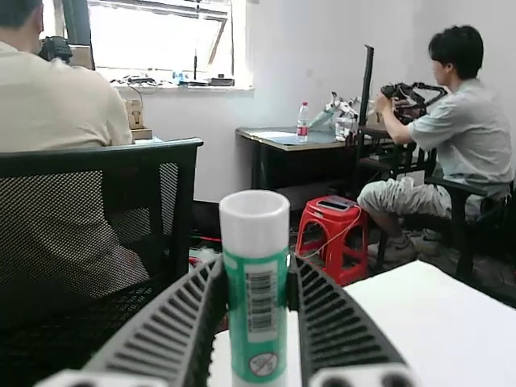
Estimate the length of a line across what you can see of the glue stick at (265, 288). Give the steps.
Actual size ≈ 1.8 cm
Edges: (229, 288), (285, 288)
Size in pixels = 285 - 229 = 56 px
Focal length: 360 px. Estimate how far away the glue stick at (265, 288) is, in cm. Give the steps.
Depth = focal length · actual size / size in pixels = 360 · 1.8 / 56 = 11.6 cm
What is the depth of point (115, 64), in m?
2.149
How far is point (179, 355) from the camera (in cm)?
8.4
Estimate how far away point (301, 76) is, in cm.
263.9
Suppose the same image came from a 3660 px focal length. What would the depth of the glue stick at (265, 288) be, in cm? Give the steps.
Depth = focal length · actual size / size in pixels = 3660 · 1.8 / 56 = 117.6 cm
